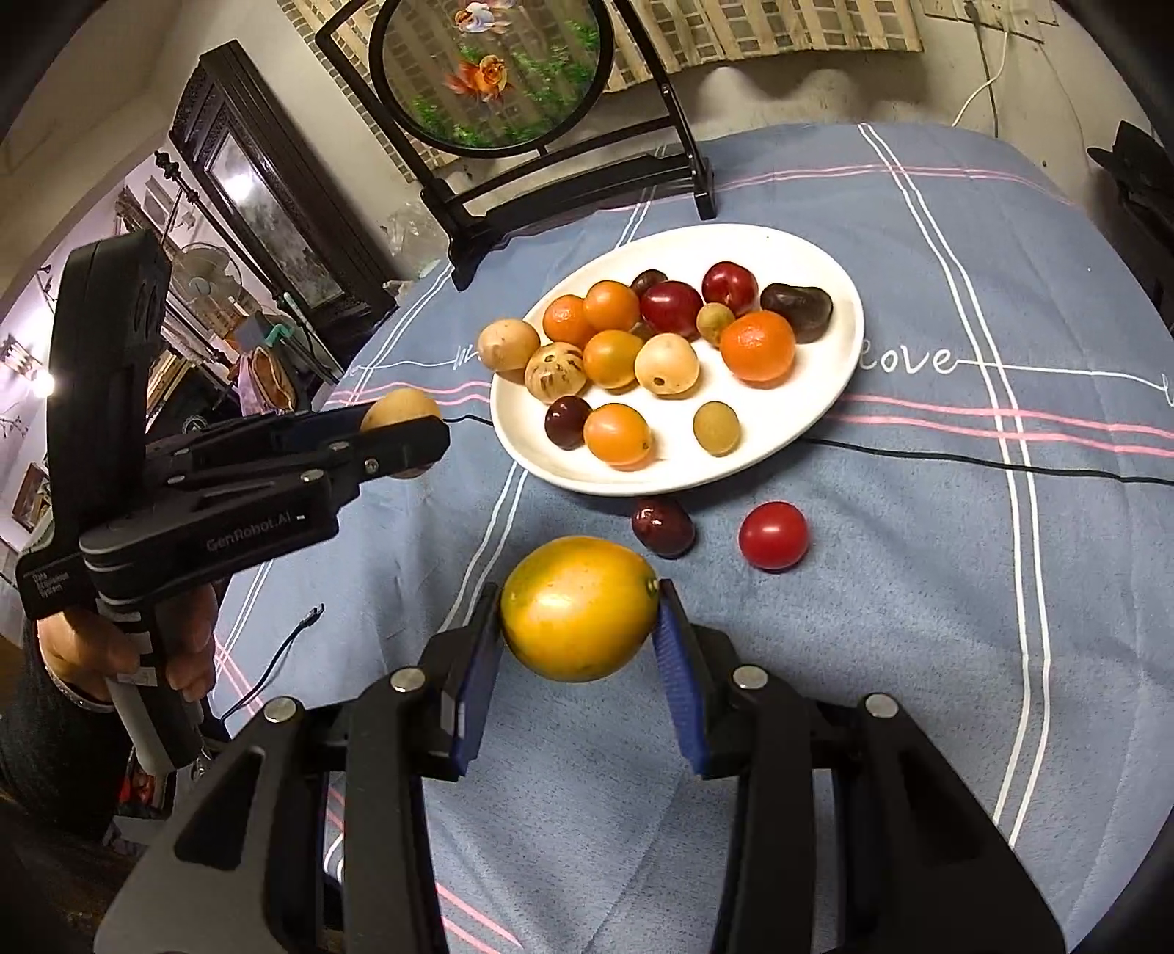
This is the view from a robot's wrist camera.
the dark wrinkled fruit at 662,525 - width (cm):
3.4
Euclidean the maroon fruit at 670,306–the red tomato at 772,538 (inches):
6.7
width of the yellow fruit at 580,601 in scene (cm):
3.6
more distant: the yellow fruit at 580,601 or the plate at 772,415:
plate
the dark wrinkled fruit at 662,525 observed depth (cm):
20.9
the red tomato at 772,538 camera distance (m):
0.180
